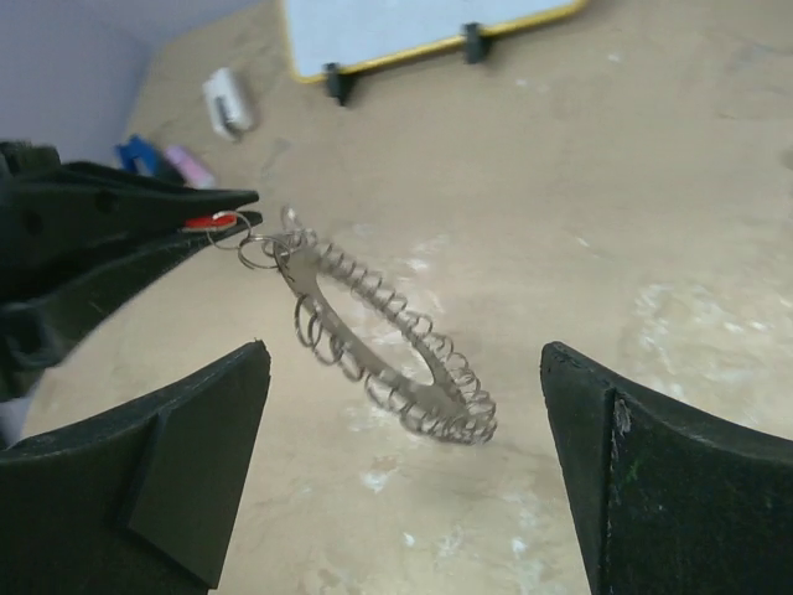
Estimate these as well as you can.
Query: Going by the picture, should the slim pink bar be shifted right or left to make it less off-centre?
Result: right
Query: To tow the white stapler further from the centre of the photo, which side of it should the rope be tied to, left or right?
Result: left
